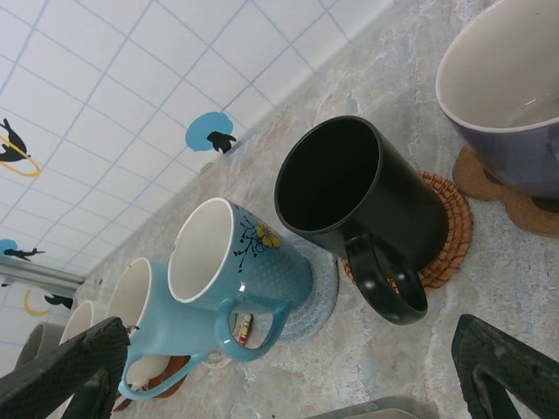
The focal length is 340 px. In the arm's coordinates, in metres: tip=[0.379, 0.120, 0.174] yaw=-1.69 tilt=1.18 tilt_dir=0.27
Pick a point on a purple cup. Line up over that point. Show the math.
Purple cup: pixel (498, 74)
Going straight down, the gripper lands at: (483, 383)
Error right in the image: about 0.073 m
Error up in the image: about 0.155 m
Image right, in the arm's axes = (cos(yaw), sin(yaw)) = (cos(-1.69), sin(-1.69)) = (-0.119, -0.993)
Image up, in the arm's axes = (-sin(yaw), cos(yaw)) = (0.993, -0.119)
Move = error right * image right + error up * image up = 0.073 * (-0.119, -0.993) + 0.155 * (0.993, -0.119) = (0.145, -0.091) m
Target = tip + move = (0.379, 0.120) + (0.145, -0.091) = (0.524, 0.029) m
Length of the move = sqrt(0.145^2 + (-0.091)^2) = 0.171 m
Lined up already (within 0.02 m)? 0.171 >= 0.02, so no
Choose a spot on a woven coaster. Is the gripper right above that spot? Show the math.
Woven coaster: pixel (435, 275)
Going straight down, the gripper lands at: (483, 383)
Error right in the image: about -0.009 m
Error up in the image: about 0.067 m
Image right, in the arm's axes = (cos(yaw), sin(yaw)) = (cos(-1.69), sin(-1.69)) = (-0.119, -0.993)
Image up, in the arm's axes = (-sin(yaw), cos(yaw)) = (0.993, -0.119)
Move = error right * image right + error up * image up = -0.009 * (-0.119, -0.993) + 0.067 * (0.993, -0.119) = (0.068, 0.001) m
Target = tip + move = (0.379, 0.120) + (0.068, 0.001) = (0.447, 0.121) m
Length of the move = sqrt(0.068^2 + 0.001^2) = 0.068 m
Lined up (within 0.02 m)? 0.068 >= 0.02, so no
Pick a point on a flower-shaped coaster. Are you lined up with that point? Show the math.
Flower-shaped coaster: pixel (534, 214)
Going straight down, the gripper lands at: (483, 383)
Error right in the image: about 0.058 m
Error up in the image: about 0.089 m
Image right, in the arm's axes = (cos(yaw), sin(yaw)) = (cos(-1.69), sin(-1.69)) = (-0.119, -0.993)
Image up, in the arm's axes = (-sin(yaw), cos(yaw)) = (0.993, -0.119)
Move = error right * image right + error up * image up = 0.058 * (-0.119, -0.993) + 0.089 * (0.993, -0.119) = (0.081, -0.068) m
Target = tip + move = (0.379, 0.120) + (0.081, -0.068) = (0.460, 0.052) m
Length of the move = sqrt(0.081^2 + (-0.068)^2) = 0.106 m
Lined up (within 0.02 m)? 0.106 >= 0.02, so no
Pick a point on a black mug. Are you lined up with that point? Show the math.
Black mug: pixel (348, 194)
Going straight down, the gripper lands at: (483, 383)
Error right in the image: about -0.046 m
Error up in the image: about 0.132 m
Image right, in the arm's axes = (cos(yaw), sin(yaw)) = (cos(-1.69), sin(-1.69)) = (-0.119, -0.993)
Image up, in the arm's axes = (-sin(yaw), cos(yaw)) = (0.993, -0.119)
Move = error right * image right + error up * image up = -0.046 * (-0.119, -0.993) + 0.132 * (0.993, -0.119) = (0.137, 0.030) m
Target = tip + move = (0.379, 0.120) + (0.137, 0.030) = (0.516, 0.150) m
Length of the move = sqrt(0.137^2 + 0.030^2) = 0.140 m
Lined up (within 0.02 m)? 0.140 >= 0.02, so no
